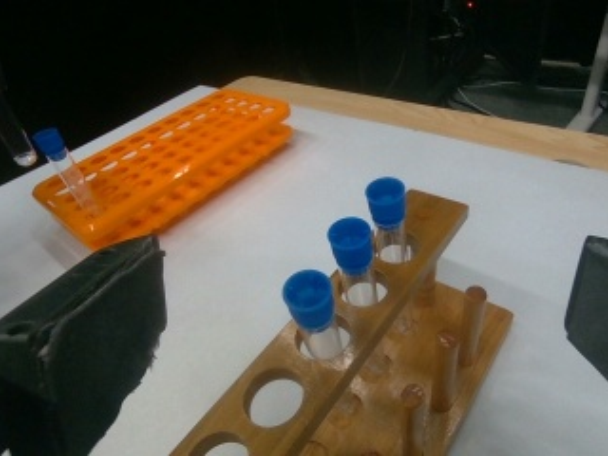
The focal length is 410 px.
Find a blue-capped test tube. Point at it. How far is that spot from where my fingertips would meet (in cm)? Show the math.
Where the fingertips would meet: pixel (354, 251), depth: about 11.2 cm
Blue-capped test tube: pixel (306, 287), depth: about 14.1 cm
Forward = object depth - fingertip depth = 14.1 - 11.2 = 2.9 cm
Right of the fingertips: about -1.4 cm
Down from the fingertips: about 1.4 cm
Straight-line distance = sqrt(forward^2 + right^2 + down^2) = sqrt(2.9^2 + (-1.4)^2 + 1.4^2) = 3.5 cm
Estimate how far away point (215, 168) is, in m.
0.412
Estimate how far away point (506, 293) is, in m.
0.273
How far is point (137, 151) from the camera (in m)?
0.418
